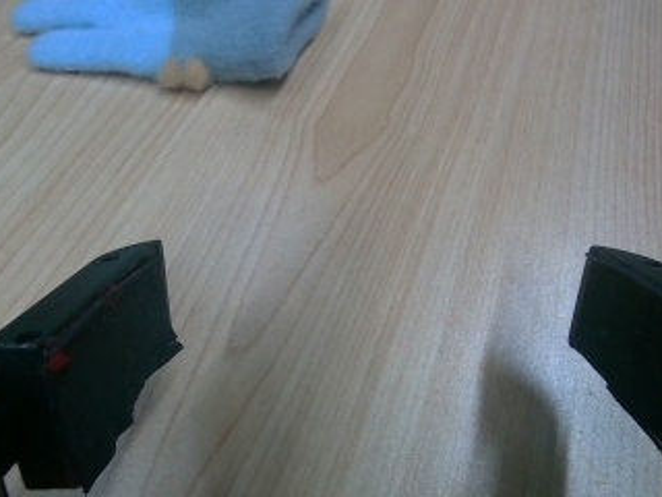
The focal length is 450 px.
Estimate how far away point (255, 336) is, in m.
0.114
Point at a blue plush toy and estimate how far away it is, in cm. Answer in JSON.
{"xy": [187, 44], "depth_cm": 15.8}
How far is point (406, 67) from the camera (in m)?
0.169
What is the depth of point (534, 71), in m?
0.167
